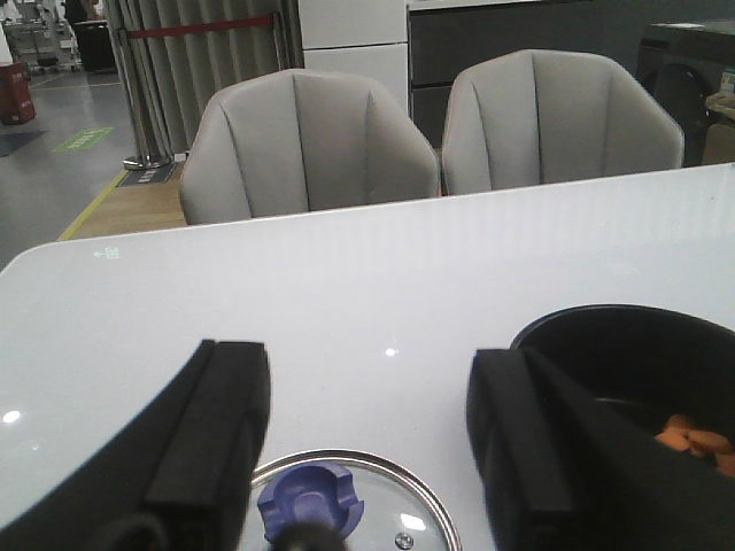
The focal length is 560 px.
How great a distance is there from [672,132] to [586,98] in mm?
177

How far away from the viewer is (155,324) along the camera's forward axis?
0.608 meters

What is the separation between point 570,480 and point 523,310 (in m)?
0.524

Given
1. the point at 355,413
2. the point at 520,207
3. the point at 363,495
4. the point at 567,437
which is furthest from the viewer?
the point at 520,207

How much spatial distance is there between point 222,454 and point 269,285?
1.953 feet

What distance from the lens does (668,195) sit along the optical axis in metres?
0.838

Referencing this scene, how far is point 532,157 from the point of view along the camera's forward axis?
1201 millimetres

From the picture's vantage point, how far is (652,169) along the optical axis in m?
1.115

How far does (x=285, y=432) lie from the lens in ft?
1.468

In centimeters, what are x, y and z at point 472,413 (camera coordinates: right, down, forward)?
(2.0, 3.1, 10.7)

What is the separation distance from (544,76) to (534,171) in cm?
19.8

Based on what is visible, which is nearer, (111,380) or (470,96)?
(111,380)

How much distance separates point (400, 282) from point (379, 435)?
244mm

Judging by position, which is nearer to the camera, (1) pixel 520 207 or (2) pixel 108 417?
(2) pixel 108 417

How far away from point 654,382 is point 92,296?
0.593m

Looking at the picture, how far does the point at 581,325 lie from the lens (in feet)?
1.382

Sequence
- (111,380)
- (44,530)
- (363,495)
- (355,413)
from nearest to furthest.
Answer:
(44,530), (363,495), (355,413), (111,380)

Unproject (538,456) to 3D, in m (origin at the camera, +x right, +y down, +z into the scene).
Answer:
(0.025, 0.031, 0.084)

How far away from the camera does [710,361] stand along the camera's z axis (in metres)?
0.381

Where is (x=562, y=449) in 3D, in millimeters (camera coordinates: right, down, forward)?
(29, 30, 85)

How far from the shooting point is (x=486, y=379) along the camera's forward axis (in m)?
0.100

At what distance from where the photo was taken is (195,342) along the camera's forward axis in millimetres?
573

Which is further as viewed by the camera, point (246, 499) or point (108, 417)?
point (108, 417)
